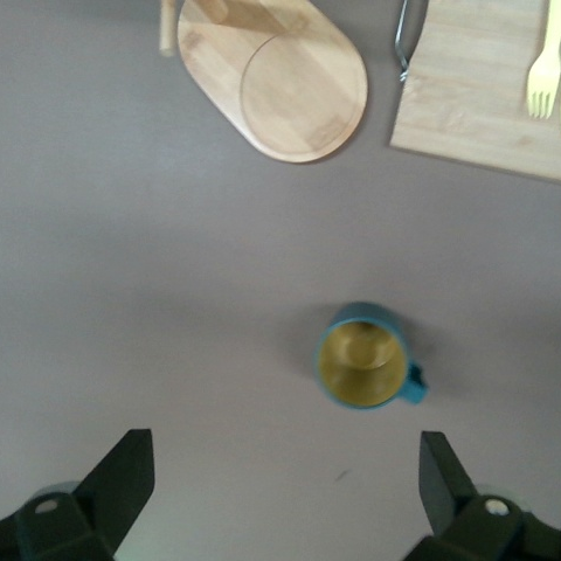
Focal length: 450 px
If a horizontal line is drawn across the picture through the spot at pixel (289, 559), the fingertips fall above it.
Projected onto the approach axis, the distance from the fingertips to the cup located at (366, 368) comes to 31.3 cm.
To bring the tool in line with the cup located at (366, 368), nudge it right.
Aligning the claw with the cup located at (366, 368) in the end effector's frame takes 6.5 cm to the right and 5.3 cm down.
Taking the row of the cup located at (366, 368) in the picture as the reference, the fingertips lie below it.
